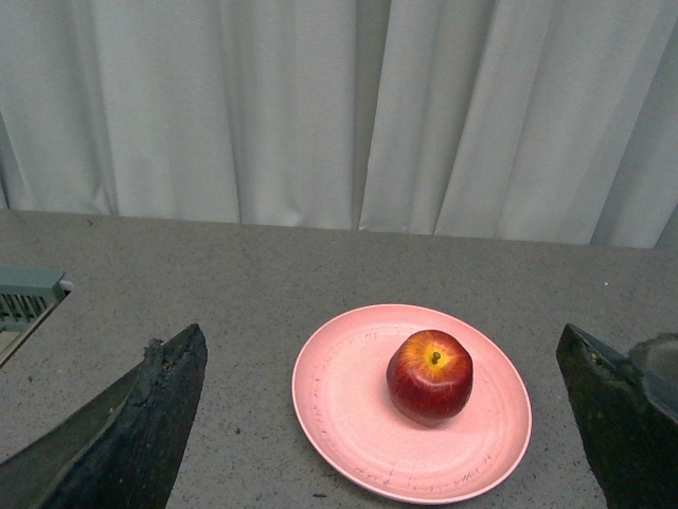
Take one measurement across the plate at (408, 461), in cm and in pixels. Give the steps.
Actual size ≈ 22.1 cm
Edge pixels: (294, 374), (530, 433)
Apparent size = √((530 − 294)² + (433 − 374)²) = 243 px
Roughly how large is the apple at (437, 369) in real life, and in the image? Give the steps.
Actual size ≈ 8.1 cm
Edge pixels: (398, 409), (462, 346)
Apparent size = √((462 − 398)² + (409 − 346)²) = 90 px
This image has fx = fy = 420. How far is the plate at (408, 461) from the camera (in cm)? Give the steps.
Depth = focal length × actual size ÷ apparent size = 420 × 22.1 ÷ 243 = 38.2 cm
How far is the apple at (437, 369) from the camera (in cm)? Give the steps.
Depth = focal length × actual size ÷ apparent size = 420 × 8.1 ÷ 90 = 37.8 cm
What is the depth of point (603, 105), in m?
0.589
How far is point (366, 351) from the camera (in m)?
0.469
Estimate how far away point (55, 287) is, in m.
0.550
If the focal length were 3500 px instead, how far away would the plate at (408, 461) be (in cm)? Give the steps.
Depth = focal length × actual size ÷ apparent size = 3500 × 22.1 ÷ 243 = 318.3 cm
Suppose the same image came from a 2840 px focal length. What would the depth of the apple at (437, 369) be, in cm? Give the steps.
Depth = focal length × actual size ÷ apparent size = 2840 × 8.1 ÷ 90 = 255.6 cm
